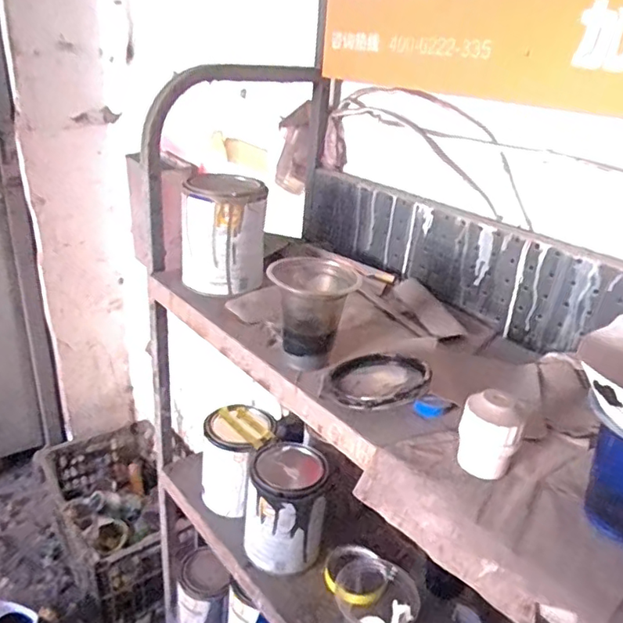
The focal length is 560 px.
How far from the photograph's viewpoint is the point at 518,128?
0.648 metres

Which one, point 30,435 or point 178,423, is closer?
point 178,423

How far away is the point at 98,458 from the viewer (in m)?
1.947

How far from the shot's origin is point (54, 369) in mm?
2058

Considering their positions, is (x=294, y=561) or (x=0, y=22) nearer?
(x=294, y=561)

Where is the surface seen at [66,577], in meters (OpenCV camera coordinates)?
(-0.754, 0.819, 1.727)

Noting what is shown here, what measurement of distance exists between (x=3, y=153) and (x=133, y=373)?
3.037ft

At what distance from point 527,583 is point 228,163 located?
1063 millimetres

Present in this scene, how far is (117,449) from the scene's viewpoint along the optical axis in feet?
6.433

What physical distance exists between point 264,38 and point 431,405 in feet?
4.928

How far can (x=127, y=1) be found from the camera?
1480 mm

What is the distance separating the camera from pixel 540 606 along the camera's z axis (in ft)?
1.220

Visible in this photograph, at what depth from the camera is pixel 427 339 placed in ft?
2.078

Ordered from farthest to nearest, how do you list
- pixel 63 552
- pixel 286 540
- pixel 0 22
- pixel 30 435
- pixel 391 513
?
1. pixel 30 435
2. pixel 63 552
3. pixel 0 22
4. pixel 286 540
5. pixel 391 513

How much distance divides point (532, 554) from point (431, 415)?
0.546 ft

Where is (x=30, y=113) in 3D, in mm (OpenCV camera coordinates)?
(-825, -580, 1643)

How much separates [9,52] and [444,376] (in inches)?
62.35

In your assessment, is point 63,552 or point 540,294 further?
point 63,552

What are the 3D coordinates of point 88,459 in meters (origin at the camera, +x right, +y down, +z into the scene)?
(-0.770, 0.511, 1.931)

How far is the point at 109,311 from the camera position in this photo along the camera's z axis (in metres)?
2.061

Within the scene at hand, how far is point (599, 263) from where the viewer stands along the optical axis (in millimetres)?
579

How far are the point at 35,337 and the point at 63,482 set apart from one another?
51.9cm

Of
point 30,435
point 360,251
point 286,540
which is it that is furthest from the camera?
point 30,435
